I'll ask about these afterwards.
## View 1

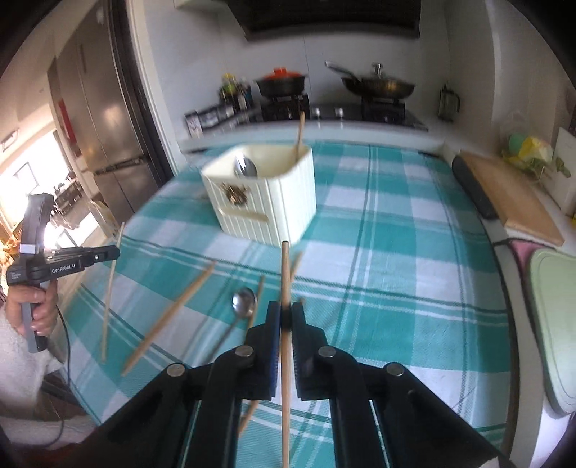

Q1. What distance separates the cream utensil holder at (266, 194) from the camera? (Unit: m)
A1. 0.293m

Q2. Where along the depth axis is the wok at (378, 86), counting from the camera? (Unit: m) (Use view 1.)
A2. 0.602m

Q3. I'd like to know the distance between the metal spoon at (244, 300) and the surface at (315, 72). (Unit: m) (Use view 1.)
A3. 1.230m

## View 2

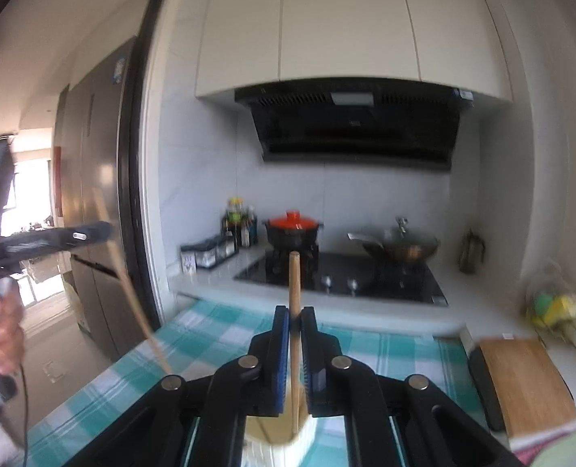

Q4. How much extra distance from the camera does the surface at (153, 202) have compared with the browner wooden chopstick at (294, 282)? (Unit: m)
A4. 0.653m

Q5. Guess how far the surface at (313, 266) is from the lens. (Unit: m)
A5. 1.028m

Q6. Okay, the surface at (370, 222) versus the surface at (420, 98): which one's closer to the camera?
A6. the surface at (420, 98)

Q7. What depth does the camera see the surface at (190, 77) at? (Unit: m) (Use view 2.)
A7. 0.850m

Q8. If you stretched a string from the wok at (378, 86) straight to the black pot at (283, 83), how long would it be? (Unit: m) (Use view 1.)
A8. 0.397m

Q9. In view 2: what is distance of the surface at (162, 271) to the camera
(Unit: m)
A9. 0.856m

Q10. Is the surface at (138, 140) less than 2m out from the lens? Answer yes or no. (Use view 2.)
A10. yes

